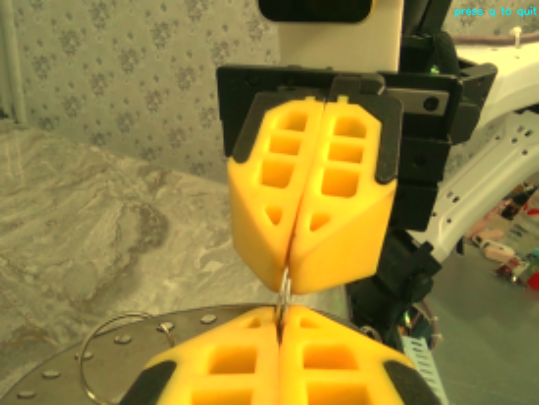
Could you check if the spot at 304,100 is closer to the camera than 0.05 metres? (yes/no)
no

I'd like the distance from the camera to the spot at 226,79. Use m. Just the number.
0.140

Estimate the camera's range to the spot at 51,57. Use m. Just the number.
0.654

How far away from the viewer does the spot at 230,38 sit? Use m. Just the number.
0.612

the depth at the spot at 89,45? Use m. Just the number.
0.638

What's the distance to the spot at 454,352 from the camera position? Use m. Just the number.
0.476

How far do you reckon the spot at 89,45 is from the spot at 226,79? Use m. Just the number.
0.654

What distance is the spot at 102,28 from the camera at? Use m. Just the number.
0.620

